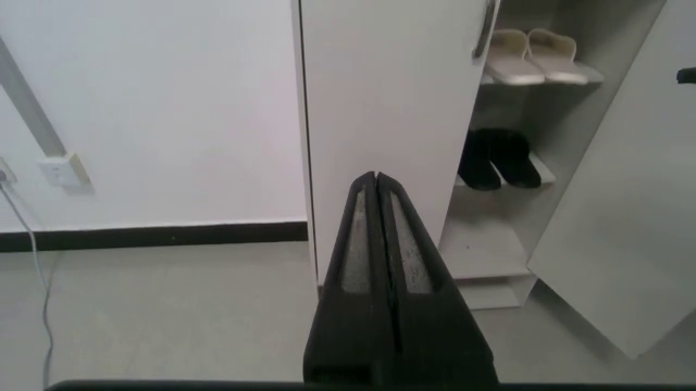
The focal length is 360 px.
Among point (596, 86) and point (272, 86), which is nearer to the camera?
point (596, 86)

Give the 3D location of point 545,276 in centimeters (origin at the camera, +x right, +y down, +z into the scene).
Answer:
(39.9, 15.4, 71.5)

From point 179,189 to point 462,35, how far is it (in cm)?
70.8

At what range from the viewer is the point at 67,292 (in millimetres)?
849

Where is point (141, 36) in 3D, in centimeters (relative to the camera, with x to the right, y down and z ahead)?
(-37.1, -29.6, 63.6)

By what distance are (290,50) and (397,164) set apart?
1.048 feet

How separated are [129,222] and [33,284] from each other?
0.266m

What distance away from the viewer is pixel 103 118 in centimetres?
72.5

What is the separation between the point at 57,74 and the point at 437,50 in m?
0.699

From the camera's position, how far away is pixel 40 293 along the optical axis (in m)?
0.849

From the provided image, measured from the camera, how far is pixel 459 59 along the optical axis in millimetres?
445

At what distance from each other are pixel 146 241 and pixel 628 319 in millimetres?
1057

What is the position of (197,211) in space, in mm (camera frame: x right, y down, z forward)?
(-379, 27, 894)

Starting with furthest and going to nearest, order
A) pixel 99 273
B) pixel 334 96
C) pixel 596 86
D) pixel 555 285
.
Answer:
pixel 99 273
pixel 555 285
pixel 596 86
pixel 334 96

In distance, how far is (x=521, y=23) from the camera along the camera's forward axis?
0.672 m

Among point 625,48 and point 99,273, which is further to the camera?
point 99,273

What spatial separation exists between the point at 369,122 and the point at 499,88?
16.03 inches

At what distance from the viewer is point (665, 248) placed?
1.664 ft

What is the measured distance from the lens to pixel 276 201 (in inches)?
35.25

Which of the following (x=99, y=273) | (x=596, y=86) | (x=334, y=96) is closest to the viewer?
(x=334, y=96)

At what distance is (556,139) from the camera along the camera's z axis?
67.0cm

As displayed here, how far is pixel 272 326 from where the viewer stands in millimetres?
792
